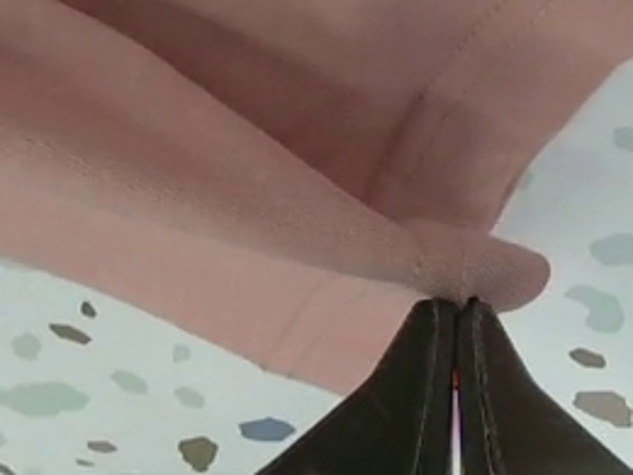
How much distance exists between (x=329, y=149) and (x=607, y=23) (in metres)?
0.06

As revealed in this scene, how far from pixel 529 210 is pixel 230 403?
4.32 inches

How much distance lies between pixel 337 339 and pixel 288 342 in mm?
12

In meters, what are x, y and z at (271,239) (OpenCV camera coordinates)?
(-0.008, 0.000, 0.191)

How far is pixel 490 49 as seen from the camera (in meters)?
0.17

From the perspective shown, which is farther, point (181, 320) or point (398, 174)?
point (181, 320)

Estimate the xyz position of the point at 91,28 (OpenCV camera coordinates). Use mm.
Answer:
(-38, -36, 172)

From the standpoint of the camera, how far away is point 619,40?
6.38 inches

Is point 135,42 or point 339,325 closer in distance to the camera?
point 135,42

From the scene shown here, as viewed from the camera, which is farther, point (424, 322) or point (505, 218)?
point (505, 218)

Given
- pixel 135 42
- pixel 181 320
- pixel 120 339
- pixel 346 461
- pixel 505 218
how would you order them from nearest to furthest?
pixel 346 461 → pixel 135 42 → pixel 505 218 → pixel 181 320 → pixel 120 339

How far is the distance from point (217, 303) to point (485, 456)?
14.2cm

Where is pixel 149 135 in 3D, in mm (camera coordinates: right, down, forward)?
(-29, -19, 179)

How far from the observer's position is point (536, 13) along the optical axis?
16.2cm

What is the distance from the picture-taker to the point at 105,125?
17.9cm

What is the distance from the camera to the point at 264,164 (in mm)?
178

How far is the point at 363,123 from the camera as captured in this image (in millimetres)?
186

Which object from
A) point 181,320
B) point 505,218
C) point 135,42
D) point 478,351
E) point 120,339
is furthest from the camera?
point 120,339

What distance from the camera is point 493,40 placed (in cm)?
16.8

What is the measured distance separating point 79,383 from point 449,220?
0.417 feet

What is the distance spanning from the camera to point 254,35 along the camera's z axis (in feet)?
0.58

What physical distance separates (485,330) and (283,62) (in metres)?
0.08

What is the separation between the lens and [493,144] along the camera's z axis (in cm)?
18.2
